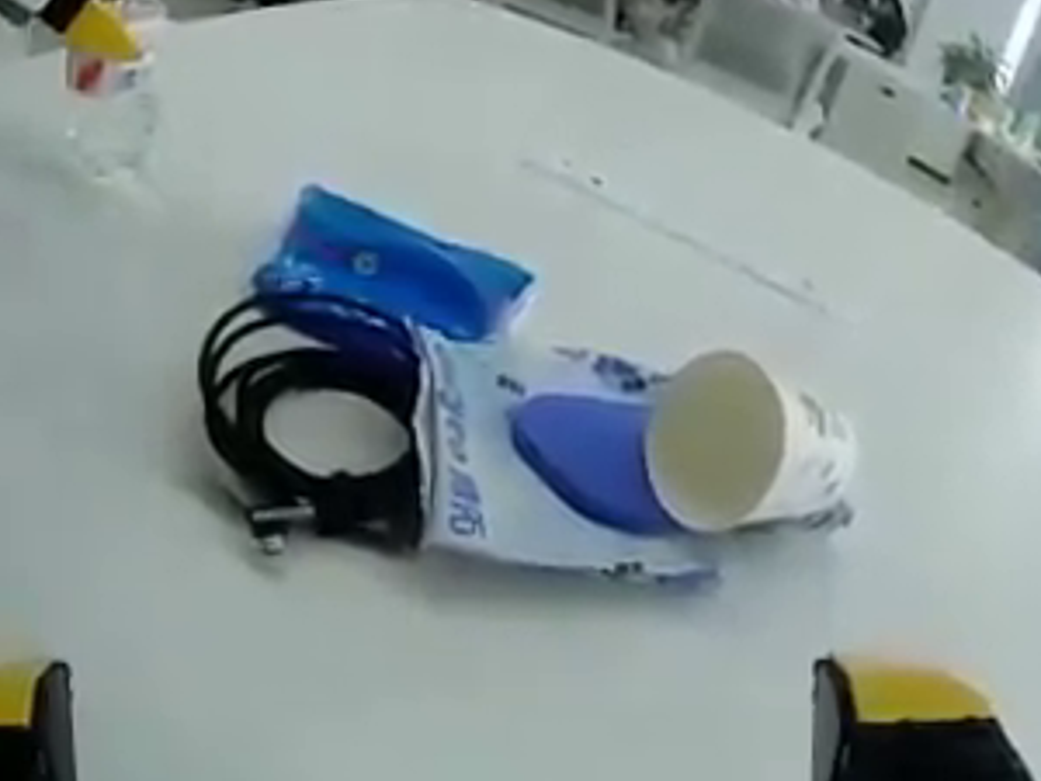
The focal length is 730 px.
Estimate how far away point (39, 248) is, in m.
0.37
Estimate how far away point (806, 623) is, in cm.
27.6
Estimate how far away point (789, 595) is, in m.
0.29
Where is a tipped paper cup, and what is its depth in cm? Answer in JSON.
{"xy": [740, 442], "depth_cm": 26.5}
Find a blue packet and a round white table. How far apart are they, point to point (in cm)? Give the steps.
Blue packet: at (397, 272), depth: about 38.2 cm
Round white table: at (463, 720), depth: about 22.0 cm
Difference across the image: about 16.6 cm
Depth difference = 38.2 - 22.0 = 16.2 cm
Distance = sqrt(difference across the image^2 + depth difference^2) = sqrt(16.6^2 + 16.2^2) = 23.2 cm
